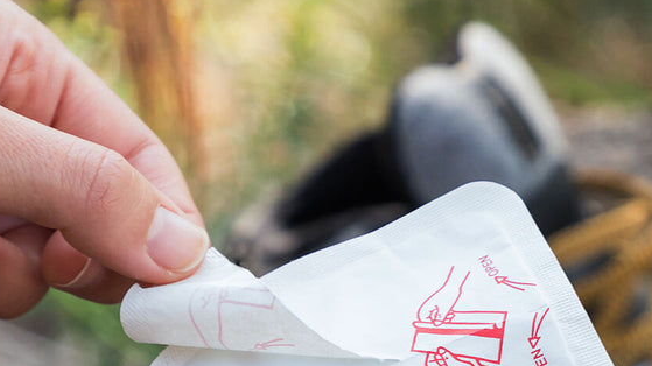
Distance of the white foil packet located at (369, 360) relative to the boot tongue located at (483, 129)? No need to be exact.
6 in
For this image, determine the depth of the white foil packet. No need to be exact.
13 in
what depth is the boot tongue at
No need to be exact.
17 in
